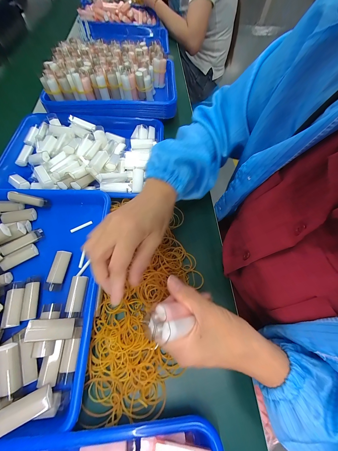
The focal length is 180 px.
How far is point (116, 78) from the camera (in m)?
0.435
